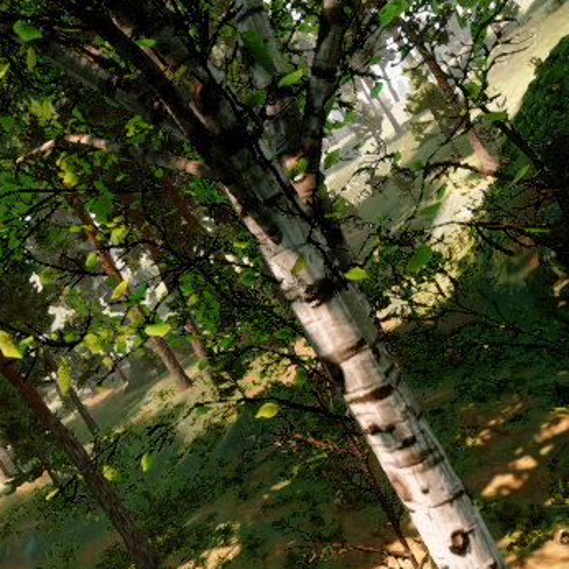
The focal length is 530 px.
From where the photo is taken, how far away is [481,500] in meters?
12.3

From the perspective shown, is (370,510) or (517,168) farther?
(517,168)

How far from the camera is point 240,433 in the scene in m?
23.2

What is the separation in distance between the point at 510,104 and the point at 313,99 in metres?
47.5

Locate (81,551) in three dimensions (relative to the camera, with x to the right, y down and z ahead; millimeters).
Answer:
(-11003, 14551, 26120)

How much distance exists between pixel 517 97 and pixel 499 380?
37.2 meters

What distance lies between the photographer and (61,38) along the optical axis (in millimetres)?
5781

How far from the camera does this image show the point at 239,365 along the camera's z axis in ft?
79.9

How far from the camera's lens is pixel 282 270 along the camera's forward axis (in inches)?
183

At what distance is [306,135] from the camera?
5.25 m

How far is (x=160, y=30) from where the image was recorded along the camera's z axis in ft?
14.1

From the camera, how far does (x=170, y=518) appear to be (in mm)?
21272

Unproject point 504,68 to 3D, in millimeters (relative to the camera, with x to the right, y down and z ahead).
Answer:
(19637, -19875, 55461)

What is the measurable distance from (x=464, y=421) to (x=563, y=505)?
4.04m

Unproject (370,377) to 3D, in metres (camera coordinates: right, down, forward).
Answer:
(0.69, 0.81, 4.63)

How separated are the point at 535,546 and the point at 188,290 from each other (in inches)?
335

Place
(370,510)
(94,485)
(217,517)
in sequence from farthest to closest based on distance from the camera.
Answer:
(217,517)
(94,485)
(370,510)

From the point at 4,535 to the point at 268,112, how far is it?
3435 cm

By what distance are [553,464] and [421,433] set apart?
365 inches

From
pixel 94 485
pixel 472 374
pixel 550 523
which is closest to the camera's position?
pixel 550 523

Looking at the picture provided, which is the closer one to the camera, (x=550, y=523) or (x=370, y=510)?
(x=550, y=523)

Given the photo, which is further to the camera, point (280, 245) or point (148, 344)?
point (148, 344)

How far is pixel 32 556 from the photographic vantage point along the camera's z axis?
1077 inches
